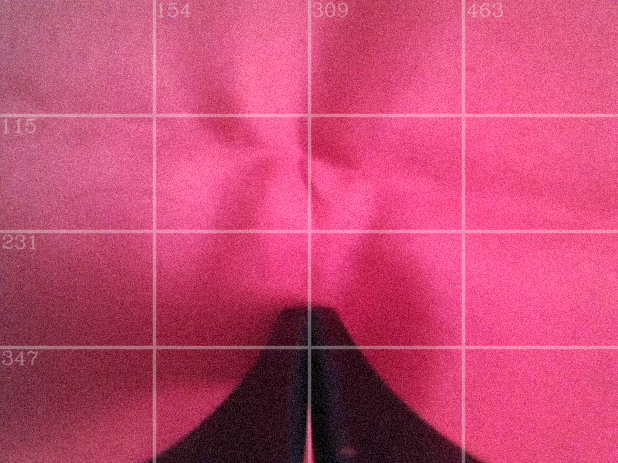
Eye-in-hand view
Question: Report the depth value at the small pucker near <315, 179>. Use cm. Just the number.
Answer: 11.5

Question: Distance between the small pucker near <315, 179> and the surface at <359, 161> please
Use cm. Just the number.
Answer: 1.2

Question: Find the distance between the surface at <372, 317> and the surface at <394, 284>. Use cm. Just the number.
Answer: 1.0

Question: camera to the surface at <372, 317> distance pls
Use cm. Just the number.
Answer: 11.9

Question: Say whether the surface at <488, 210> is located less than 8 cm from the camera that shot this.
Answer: no

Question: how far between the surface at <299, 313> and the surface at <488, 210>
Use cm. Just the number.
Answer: 5.2

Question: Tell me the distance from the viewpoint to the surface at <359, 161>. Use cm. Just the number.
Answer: 11.5

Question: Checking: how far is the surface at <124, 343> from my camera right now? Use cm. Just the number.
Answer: 11.9

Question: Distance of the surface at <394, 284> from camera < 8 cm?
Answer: no

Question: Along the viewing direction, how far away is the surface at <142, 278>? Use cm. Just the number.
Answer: 11.7

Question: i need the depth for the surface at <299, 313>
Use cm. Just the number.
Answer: 11.3

